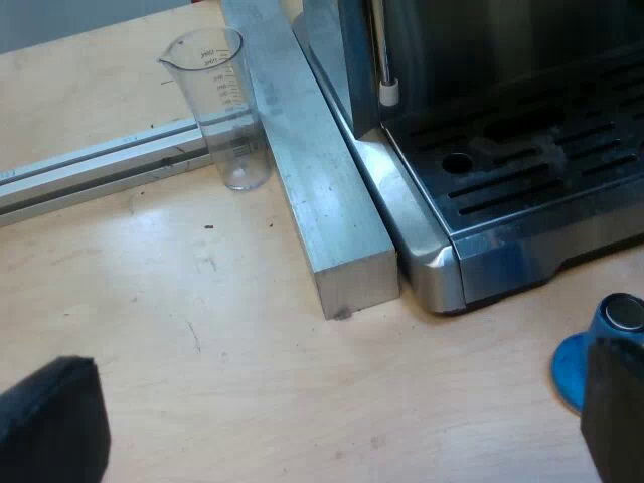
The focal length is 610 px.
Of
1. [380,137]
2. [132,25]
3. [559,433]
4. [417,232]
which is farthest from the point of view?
[132,25]

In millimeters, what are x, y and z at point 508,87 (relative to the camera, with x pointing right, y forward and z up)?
(125, 430, 119)

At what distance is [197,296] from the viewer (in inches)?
16.69

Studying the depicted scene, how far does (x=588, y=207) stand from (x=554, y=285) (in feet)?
0.19

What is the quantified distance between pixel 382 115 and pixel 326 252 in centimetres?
11.3

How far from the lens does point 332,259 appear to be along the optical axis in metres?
0.36

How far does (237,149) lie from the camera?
1.490 ft

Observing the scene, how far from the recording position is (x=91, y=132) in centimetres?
56.1

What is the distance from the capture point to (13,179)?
492 mm

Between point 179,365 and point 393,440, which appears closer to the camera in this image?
point 393,440

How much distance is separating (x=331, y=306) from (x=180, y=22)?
1.426ft

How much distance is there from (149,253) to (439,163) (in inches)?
8.74

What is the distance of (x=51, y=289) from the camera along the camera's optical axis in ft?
1.47

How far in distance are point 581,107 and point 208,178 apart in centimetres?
28.3

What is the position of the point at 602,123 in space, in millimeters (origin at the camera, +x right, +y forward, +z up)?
(175, 395, 86)

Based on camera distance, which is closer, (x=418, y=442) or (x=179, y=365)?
(x=418, y=442)

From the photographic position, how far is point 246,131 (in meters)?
0.45

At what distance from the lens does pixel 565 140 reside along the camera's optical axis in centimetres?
39.0

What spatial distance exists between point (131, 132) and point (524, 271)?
1.213 ft

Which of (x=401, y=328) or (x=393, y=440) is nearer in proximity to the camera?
(x=393, y=440)

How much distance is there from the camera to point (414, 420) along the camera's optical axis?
1.134 ft

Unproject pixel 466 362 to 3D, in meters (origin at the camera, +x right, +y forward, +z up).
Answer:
(0.081, 0.364, -0.063)

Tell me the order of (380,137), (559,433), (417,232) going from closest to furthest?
(559,433) < (417,232) < (380,137)
